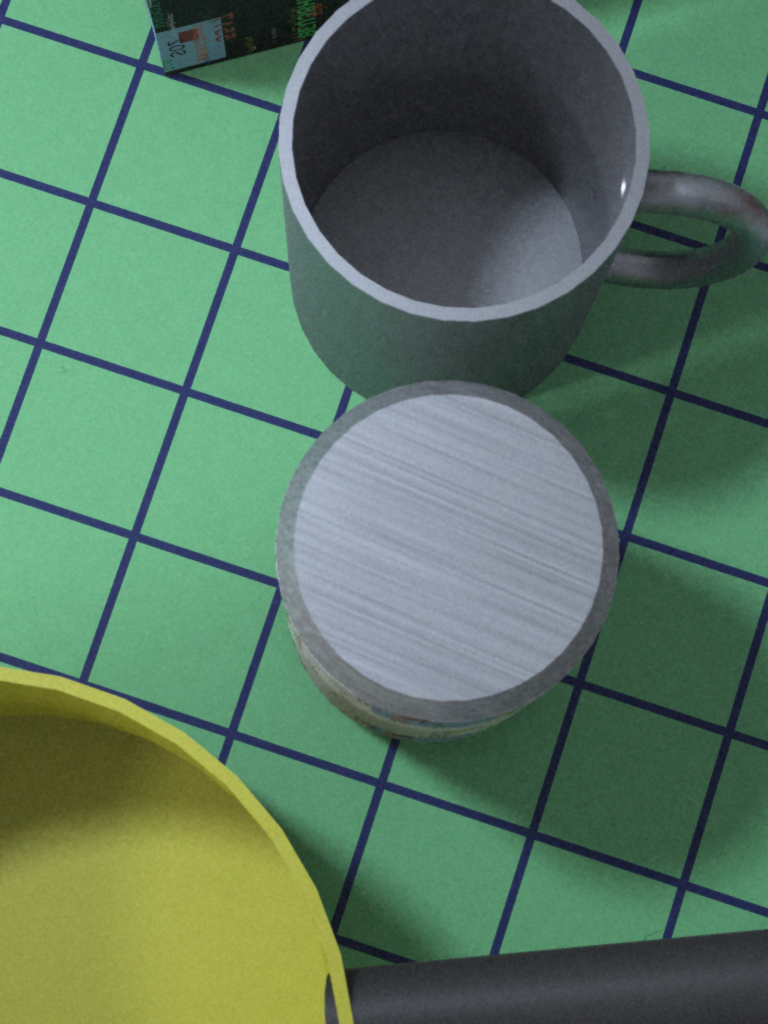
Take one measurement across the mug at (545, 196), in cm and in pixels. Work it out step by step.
True size ≈ 10.8 cm
Endpoints: (283, 200), (751, 194)
Apparent size = √((751 - 283)² + (200 - 194)²) = 468 px
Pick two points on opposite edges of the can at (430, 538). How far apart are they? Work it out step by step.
True size ≈ 7.4 cm
Endpoints: (346, 412), (536, 697)
Apparent size = √((536 - 346)² + (697 - 412)²) = 343 px
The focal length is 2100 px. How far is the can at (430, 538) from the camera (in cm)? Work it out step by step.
Distance = focal length × true size / apparent size = 2100 × 7.4 / 343 = 45.3 cm
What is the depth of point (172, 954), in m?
0.537
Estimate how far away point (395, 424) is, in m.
0.451
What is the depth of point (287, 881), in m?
0.541
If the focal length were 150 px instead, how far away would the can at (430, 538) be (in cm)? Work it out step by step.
Distance = focal length × true size / apparent size = 150 × 7.4 / 343 = 3.2 cm
